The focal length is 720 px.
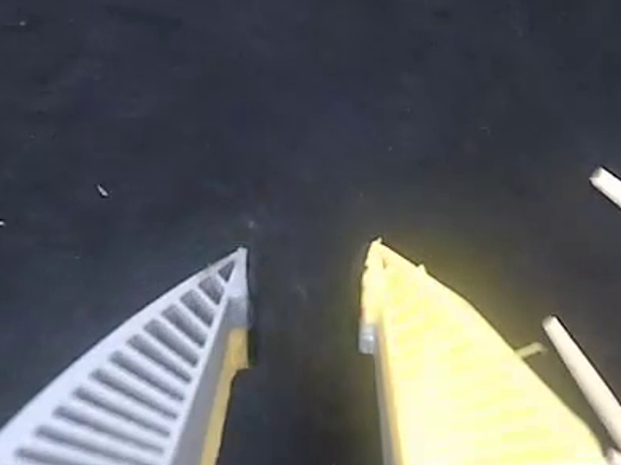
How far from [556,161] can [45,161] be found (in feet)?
0.395

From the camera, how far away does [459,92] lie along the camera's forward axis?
0.175 meters

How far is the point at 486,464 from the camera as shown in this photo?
3.39 inches

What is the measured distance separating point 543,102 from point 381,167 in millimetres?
45

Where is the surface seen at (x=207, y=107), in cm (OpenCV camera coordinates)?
(-2.4, -2.9, 16.7)

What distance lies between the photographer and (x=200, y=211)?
0.165m

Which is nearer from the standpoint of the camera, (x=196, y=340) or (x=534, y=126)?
(x=196, y=340)

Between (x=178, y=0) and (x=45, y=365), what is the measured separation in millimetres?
87

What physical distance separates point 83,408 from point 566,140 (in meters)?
0.132

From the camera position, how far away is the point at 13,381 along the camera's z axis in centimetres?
15.7

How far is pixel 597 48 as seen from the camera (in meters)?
0.181

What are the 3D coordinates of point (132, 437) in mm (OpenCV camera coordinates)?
(-21, 25, 91)

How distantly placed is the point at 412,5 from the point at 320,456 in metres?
0.108

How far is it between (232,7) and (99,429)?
0.111 metres

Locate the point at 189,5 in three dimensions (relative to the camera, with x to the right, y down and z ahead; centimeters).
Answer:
(-2.9, -5.4, 16.9)

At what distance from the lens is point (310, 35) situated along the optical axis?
17.2 cm

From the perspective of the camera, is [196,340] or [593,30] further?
[593,30]

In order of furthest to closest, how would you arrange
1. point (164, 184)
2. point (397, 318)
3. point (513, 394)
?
point (164, 184), point (397, 318), point (513, 394)

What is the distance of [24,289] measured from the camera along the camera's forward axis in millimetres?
159

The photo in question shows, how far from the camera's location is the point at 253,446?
16.1 cm

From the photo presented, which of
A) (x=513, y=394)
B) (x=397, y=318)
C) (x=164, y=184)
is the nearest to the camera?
(x=513, y=394)

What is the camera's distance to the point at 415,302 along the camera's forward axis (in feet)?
0.398
